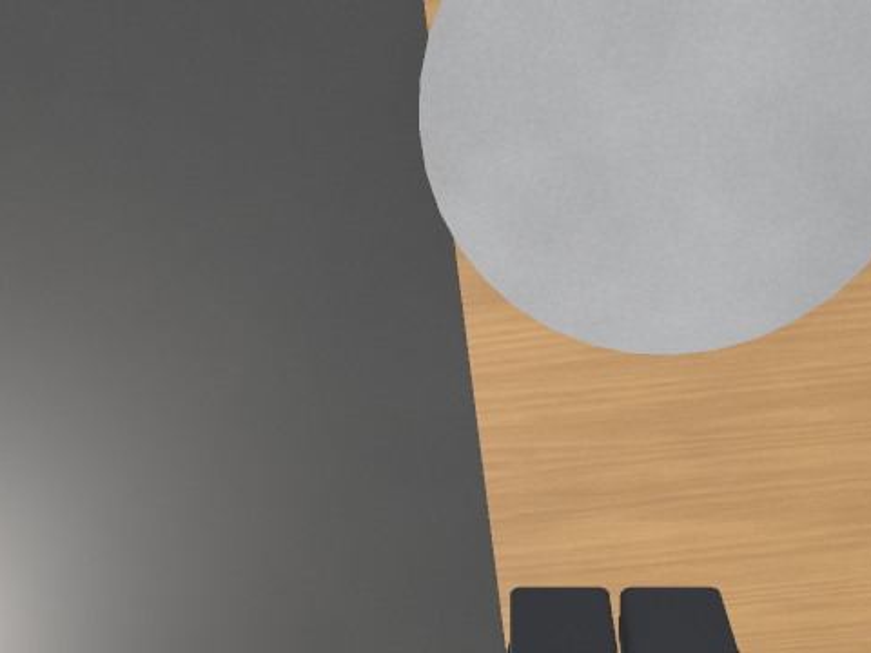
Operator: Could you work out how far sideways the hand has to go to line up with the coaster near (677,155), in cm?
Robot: right: 1.8
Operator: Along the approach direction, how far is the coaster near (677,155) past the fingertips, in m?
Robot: 0.088
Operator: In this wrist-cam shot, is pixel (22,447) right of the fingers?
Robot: Nope.
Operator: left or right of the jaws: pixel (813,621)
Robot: right
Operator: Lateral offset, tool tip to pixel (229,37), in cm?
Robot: left: 5.7
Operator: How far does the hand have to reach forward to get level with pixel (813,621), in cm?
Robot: 9.2
